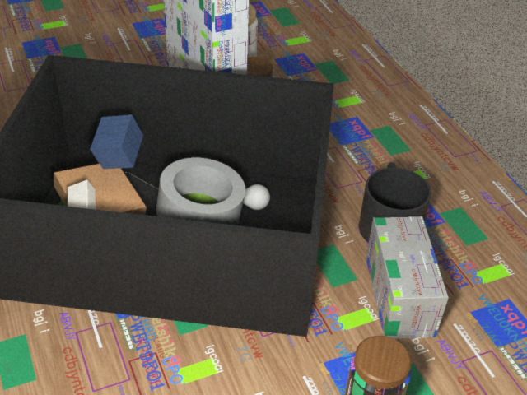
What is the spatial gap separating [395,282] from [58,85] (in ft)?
1.805

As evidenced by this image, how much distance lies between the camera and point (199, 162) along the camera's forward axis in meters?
0.985

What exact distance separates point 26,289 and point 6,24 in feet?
2.298

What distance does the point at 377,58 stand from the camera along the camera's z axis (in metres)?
1.382

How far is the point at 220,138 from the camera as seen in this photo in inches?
43.13

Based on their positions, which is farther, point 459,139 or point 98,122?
point 459,139

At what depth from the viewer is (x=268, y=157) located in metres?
1.108

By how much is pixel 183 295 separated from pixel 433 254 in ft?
1.013

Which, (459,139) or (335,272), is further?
(459,139)

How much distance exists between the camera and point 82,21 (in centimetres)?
144.0

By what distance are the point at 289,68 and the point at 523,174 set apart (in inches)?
43.49

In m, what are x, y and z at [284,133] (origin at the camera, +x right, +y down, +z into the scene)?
(0.030, -0.092, 1.075)

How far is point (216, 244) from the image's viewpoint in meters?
0.822

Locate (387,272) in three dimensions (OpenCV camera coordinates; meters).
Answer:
(0.148, 0.090, 0.892)

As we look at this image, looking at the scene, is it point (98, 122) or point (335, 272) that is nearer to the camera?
point (335, 272)

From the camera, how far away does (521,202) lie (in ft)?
3.632

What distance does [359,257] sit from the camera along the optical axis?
1.014 meters
